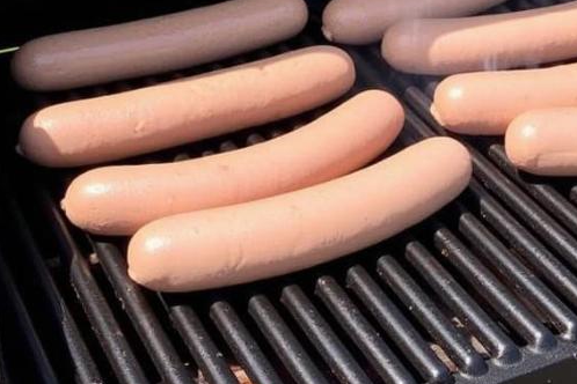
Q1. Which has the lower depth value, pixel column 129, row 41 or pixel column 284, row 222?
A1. Between pixel column 129, row 41 and pixel column 284, row 222, the lens is nearest to pixel column 284, row 222.

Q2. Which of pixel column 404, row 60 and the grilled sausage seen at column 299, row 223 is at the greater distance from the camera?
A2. Ranking pixel column 404, row 60 and the grilled sausage seen at column 299, row 223 by depth, the farther comes out as pixel column 404, row 60.

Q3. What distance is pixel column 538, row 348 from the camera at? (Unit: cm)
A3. The camera is separated from pixel column 538, row 348 by 74 centimetres.

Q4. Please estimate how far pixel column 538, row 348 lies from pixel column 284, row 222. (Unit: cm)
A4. The real-world distance between pixel column 538, row 348 and pixel column 284, row 222 is approximately 12 centimetres.

